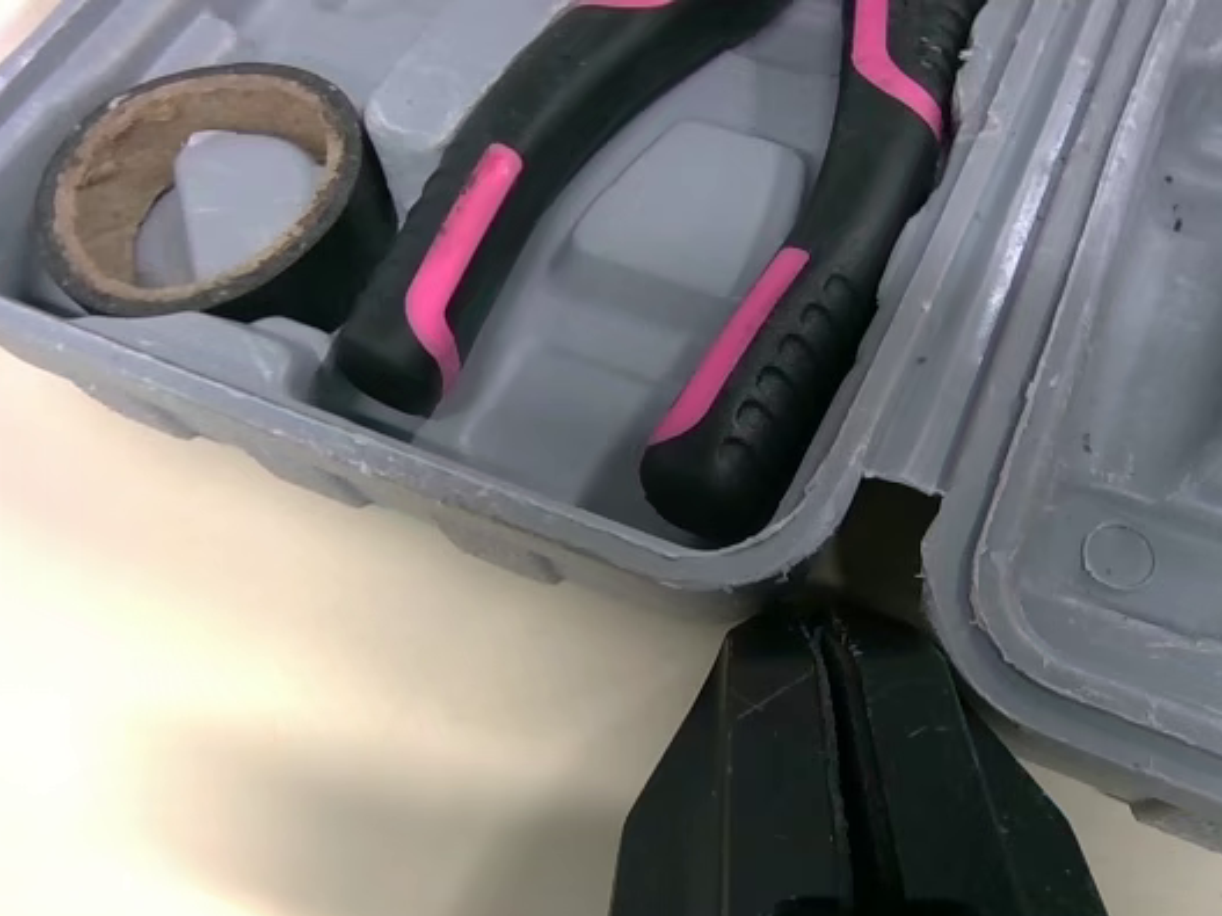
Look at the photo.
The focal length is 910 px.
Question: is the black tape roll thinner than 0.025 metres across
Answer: nope

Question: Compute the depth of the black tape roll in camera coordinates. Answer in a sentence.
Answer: The distance from the camera to the black tape roll is 0.112 metres.

